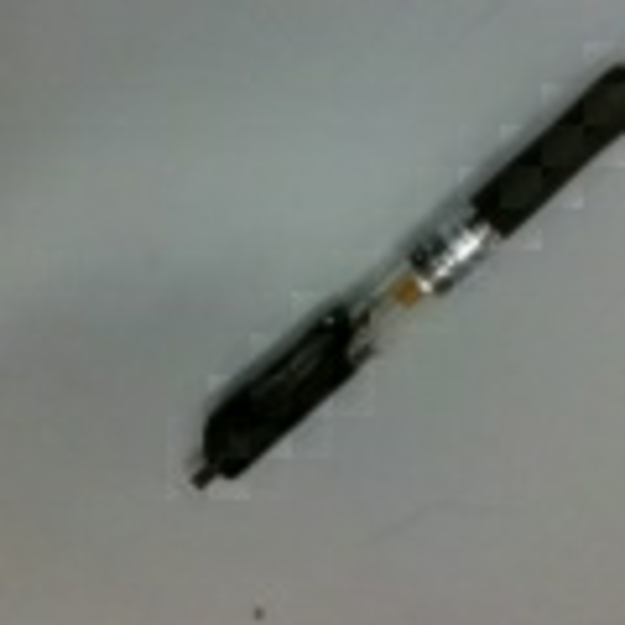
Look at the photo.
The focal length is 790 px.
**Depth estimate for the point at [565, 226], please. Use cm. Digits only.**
17.2

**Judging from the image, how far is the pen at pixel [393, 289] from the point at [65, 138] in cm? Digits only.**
7.9

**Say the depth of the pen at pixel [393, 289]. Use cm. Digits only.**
17.3

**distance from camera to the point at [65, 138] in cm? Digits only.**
17.5

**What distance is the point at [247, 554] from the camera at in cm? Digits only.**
20.8

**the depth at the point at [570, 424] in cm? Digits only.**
18.7

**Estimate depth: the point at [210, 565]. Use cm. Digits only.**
21.0

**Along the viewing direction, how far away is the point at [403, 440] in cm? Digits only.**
19.2

